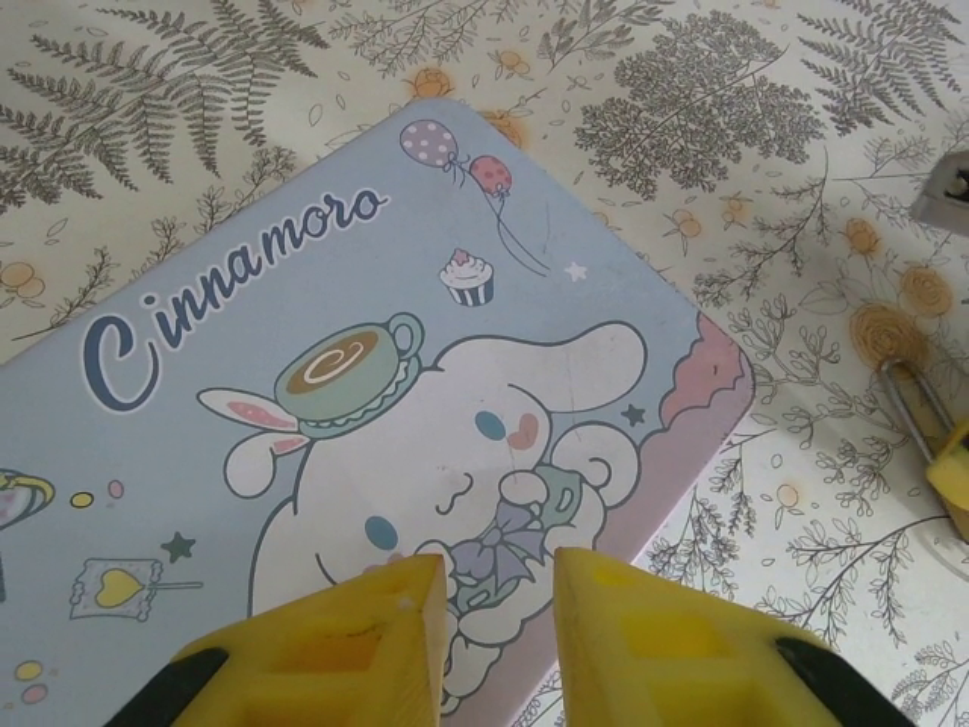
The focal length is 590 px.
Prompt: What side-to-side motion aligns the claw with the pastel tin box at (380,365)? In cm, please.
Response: 2.8 to the left

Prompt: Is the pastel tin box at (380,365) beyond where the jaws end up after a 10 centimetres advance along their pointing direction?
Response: No.

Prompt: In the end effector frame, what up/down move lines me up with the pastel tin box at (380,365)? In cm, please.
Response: 1.1 up

